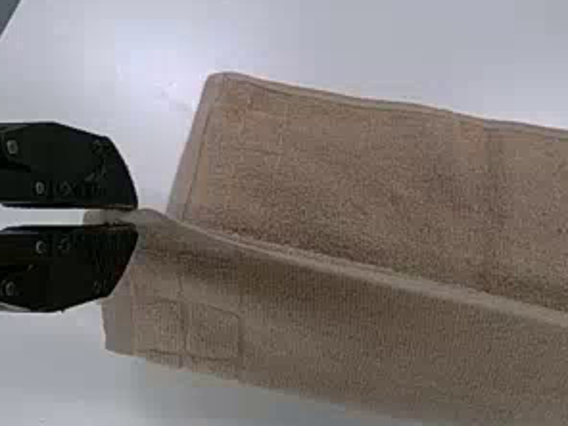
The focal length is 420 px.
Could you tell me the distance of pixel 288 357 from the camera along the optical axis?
243 mm

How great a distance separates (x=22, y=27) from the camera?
345mm

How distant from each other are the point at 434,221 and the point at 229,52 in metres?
0.207

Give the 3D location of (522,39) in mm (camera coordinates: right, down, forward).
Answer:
(198, -144, 347)

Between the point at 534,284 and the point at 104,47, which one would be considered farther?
the point at 104,47

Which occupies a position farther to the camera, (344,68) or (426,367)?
(344,68)

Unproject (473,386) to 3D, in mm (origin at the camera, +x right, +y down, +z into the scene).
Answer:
(109, 100, 239)

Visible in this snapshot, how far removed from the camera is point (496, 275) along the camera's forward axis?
26.9 cm

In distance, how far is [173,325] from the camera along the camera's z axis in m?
0.246

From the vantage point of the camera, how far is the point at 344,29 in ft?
1.143

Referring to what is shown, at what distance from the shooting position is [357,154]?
30.2 centimetres

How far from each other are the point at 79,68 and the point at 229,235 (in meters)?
0.192

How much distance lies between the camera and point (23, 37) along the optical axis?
341 mm

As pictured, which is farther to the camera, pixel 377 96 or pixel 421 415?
pixel 377 96

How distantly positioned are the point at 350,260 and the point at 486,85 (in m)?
0.186

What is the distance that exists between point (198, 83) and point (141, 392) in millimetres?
225

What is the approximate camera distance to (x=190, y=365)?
0.799ft

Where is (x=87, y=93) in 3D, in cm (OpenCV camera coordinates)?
(-15.4, -9.4, 32.1)

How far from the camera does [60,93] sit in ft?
1.053

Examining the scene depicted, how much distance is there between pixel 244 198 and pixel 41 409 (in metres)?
0.177

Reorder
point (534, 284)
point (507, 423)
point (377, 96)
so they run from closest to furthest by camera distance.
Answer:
1. point (507, 423)
2. point (534, 284)
3. point (377, 96)

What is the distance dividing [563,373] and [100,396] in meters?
0.268

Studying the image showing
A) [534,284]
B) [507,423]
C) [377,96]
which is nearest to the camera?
[507,423]
